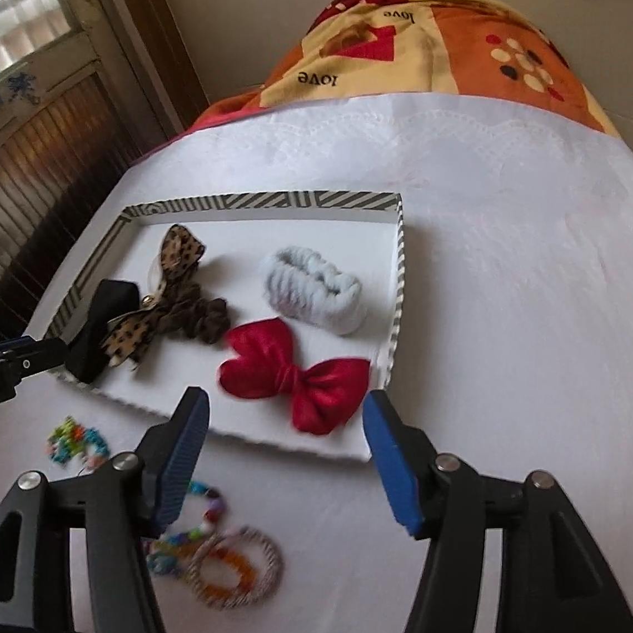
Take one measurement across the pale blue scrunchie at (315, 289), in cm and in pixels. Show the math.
Physical size ~ 8.1 cm
Edge pixels: (260, 270), (366, 306)
Size in the image = sqrt((366 - 260)**2 + (306 - 270)**2) = 112 px
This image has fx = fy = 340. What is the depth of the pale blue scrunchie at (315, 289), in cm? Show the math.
Distance from the camera = focal length * physical size / size in the image = 340 * 8.1 / 112 = 24.6 cm
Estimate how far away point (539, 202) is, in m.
0.265
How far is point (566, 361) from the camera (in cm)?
19.1
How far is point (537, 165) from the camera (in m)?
0.267
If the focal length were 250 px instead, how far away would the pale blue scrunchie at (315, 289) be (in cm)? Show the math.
Distance from the camera = focal length * physical size / size in the image = 250 * 8.1 / 112 = 18.1 cm
